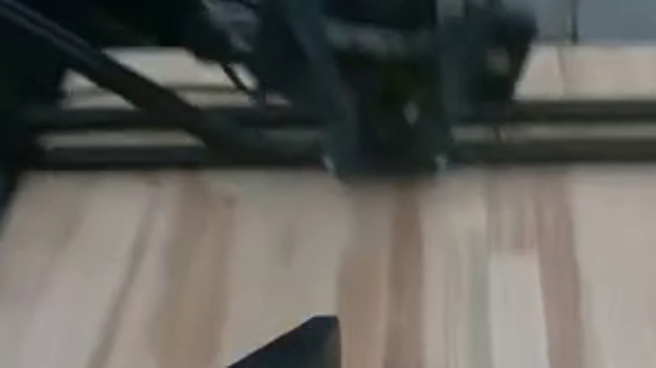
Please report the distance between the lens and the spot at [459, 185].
~652 millimetres
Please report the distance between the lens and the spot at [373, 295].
~591 millimetres
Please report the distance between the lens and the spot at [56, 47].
~632 millimetres
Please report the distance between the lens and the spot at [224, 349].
~580 millimetres
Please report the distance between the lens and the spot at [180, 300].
~615 millimetres
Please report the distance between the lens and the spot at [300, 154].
~687 millimetres
